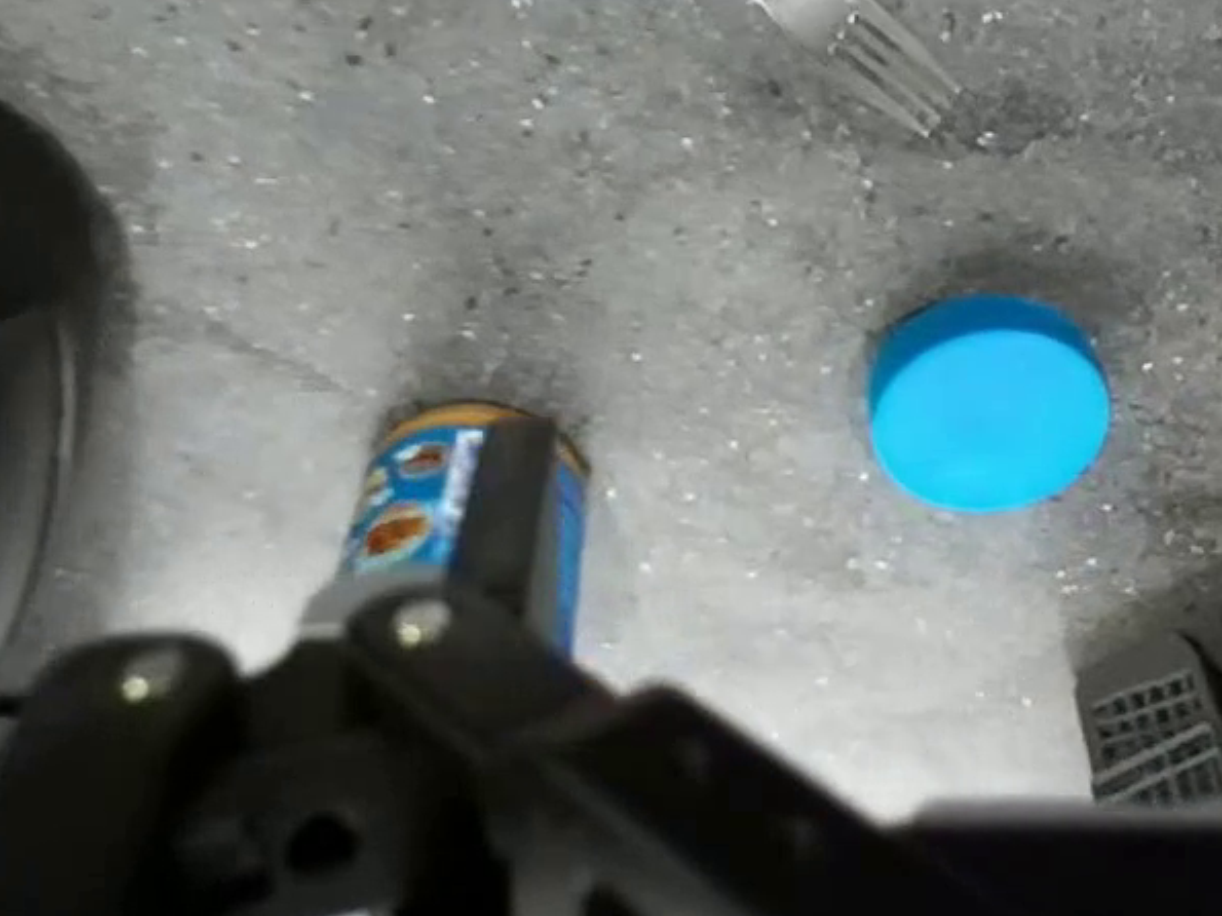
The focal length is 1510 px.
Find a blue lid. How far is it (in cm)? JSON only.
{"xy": [986, 397], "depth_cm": 44.9}
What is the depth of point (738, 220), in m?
0.44
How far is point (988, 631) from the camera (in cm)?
53.9
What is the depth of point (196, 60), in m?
0.41
